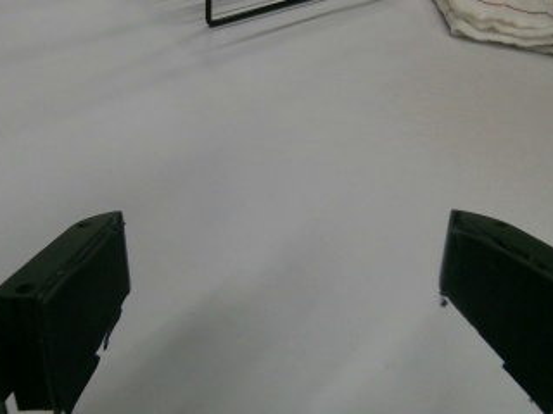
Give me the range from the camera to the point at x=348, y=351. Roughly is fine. 14 cm.
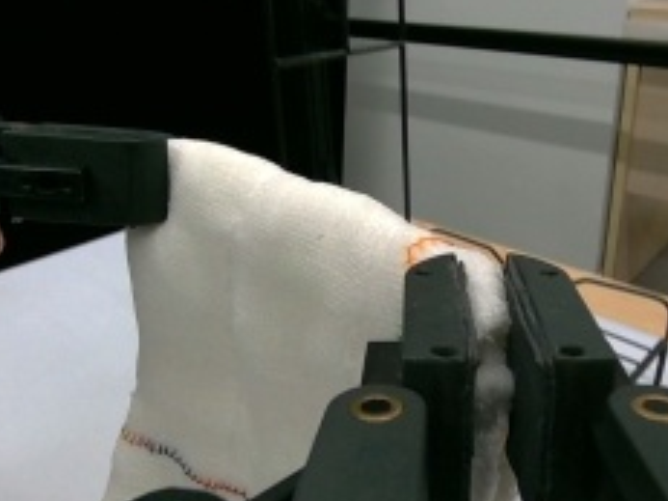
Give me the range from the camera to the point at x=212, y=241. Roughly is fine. 17 cm.
